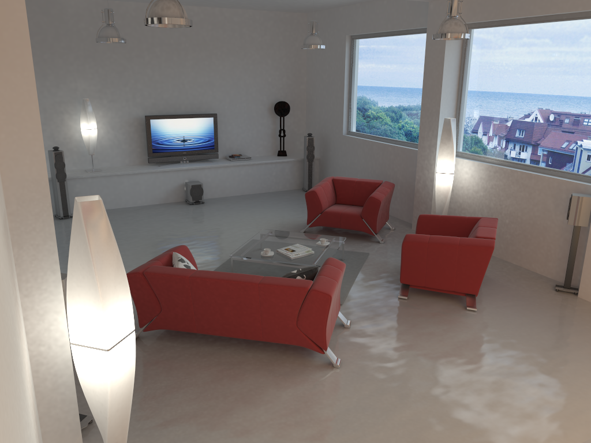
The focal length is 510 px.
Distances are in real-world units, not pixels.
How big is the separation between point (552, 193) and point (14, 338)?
19.0 feet

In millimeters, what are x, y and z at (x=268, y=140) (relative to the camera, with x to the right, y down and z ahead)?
(-565, -1707, 10773)

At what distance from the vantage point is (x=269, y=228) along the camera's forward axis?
803cm

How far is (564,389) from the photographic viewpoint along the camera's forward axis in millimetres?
3989

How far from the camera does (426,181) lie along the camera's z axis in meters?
7.60

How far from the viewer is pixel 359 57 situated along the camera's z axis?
9243 mm

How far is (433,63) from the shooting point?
7173 millimetres

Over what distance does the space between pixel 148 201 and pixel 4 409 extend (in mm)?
8294

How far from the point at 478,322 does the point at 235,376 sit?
247 cm

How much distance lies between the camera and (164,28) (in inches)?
365

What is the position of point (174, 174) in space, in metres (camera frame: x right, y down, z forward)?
(-2.23, -0.87, 9.42)

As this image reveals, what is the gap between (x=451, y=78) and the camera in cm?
711

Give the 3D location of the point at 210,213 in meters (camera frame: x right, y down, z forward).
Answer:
(-1.47, -0.14, 8.85)

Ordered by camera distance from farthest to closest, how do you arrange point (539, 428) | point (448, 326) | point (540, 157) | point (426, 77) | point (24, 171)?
point (426, 77)
point (540, 157)
point (448, 326)
point (539, 428)
point (24, 171)

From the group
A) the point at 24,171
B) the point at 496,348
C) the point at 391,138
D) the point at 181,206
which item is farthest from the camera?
the point at 181,206

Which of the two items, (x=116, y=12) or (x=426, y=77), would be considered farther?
(x=116, y=12)

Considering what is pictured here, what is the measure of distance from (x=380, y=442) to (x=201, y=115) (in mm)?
7597

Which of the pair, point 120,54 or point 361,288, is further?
point 120,54

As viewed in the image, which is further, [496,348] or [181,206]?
[181,206]

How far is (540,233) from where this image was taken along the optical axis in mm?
6196

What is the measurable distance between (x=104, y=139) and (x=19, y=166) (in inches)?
285

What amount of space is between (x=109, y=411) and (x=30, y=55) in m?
1.78

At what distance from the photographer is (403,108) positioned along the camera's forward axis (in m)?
8.36
